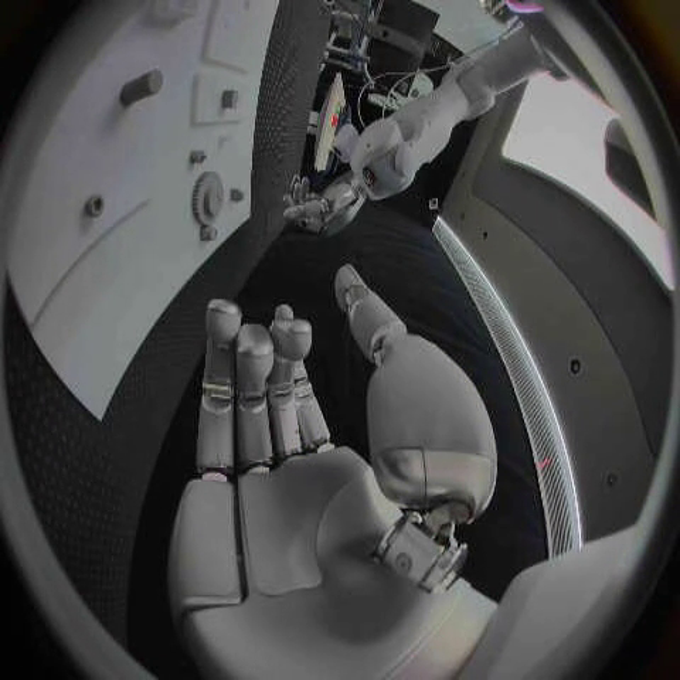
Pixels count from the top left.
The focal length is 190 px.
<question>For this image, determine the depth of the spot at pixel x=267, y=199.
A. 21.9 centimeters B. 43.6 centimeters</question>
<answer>B. 43.6 centimeters</answer>
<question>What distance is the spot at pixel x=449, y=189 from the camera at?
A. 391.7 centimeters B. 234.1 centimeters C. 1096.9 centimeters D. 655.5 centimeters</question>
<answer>B. 234.1 centimeters</answer>
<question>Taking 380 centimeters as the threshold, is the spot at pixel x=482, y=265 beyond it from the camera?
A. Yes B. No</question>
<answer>B. No</answer>
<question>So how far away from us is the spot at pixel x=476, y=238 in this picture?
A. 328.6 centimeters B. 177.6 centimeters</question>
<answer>B. 177.6 centimeters</answer>
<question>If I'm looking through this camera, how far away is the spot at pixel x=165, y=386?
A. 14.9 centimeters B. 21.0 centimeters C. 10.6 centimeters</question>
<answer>B. 21.0 centimeters</answer>
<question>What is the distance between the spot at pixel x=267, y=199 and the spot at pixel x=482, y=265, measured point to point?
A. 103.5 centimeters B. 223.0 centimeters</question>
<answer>B. 223.0 centimeters</answer>
